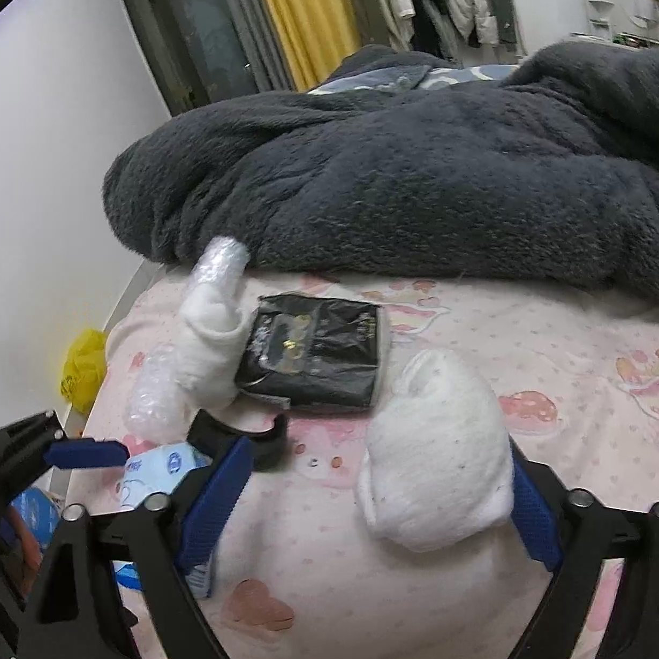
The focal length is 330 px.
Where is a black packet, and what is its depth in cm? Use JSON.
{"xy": [316, 350], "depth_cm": 15.5}
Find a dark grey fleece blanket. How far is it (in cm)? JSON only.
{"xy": [449, 168], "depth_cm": 16.2}
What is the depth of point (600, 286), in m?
0.17
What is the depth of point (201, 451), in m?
0.14
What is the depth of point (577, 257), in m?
0.15
